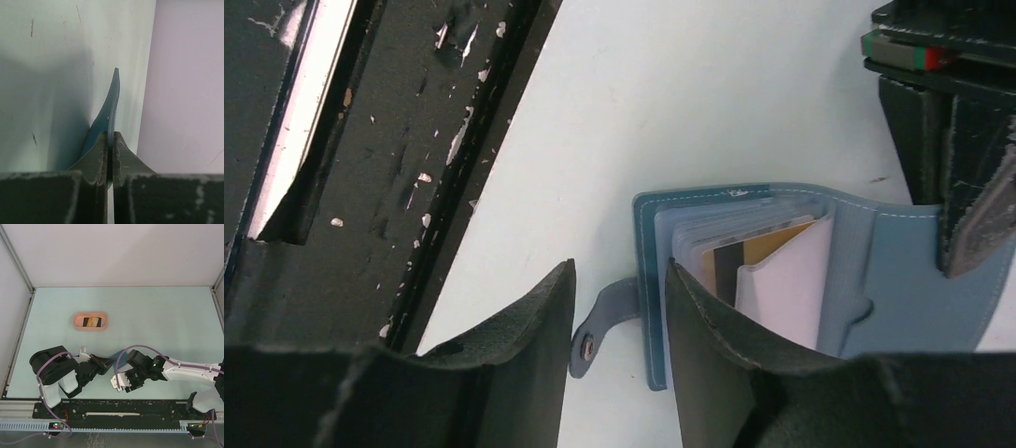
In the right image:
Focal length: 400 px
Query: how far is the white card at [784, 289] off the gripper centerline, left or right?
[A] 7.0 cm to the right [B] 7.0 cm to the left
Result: A
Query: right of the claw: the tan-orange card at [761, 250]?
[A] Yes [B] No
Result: A
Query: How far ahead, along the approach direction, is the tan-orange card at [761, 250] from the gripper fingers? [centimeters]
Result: 1.4 cm
